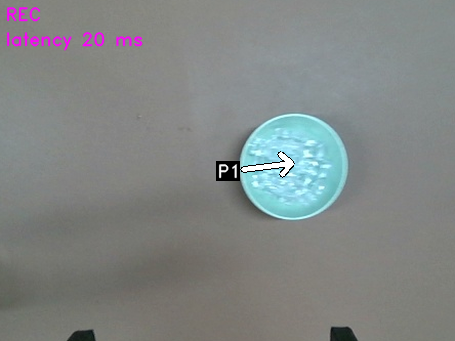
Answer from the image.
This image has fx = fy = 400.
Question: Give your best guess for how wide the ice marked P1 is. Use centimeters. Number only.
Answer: 10.0

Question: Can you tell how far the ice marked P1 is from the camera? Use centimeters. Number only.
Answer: 52.6

